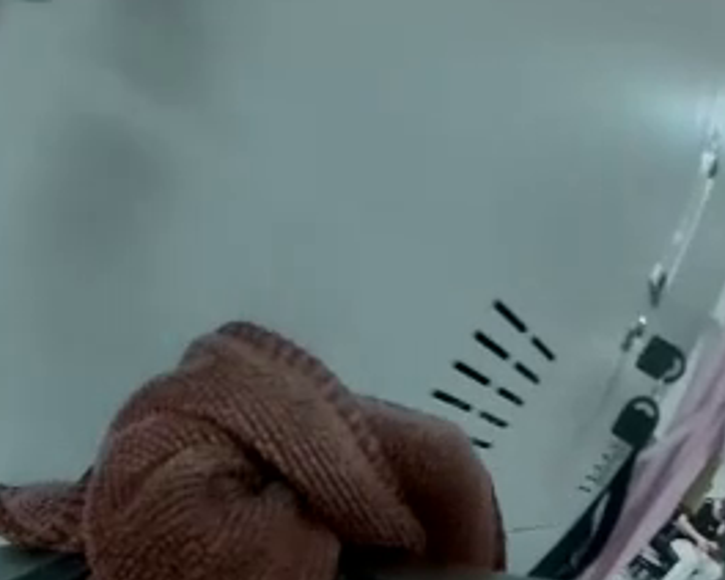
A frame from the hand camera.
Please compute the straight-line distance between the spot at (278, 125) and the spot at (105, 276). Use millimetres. About 42 millimetres.
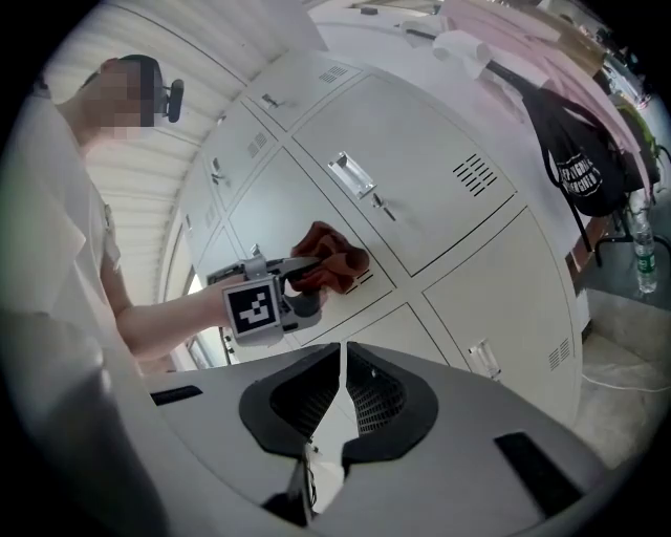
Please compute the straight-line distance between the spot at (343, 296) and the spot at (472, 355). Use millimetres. About 272 millimetres.
